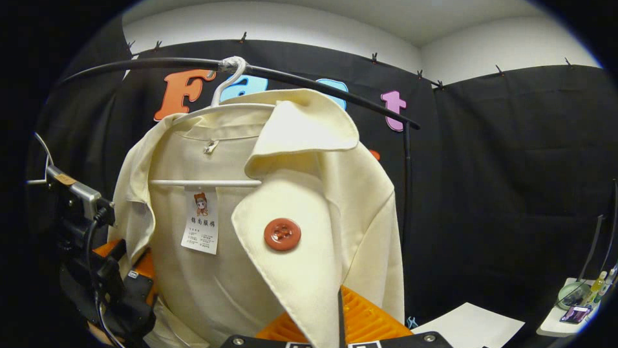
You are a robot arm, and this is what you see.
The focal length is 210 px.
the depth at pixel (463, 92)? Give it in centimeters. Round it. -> 109cm
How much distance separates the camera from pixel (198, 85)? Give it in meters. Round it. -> 0.81m
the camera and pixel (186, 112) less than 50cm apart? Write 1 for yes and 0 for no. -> 0
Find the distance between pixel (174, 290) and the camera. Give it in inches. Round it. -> 8in
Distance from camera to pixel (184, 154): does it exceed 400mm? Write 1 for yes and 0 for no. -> 0
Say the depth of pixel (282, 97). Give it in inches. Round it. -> 9in
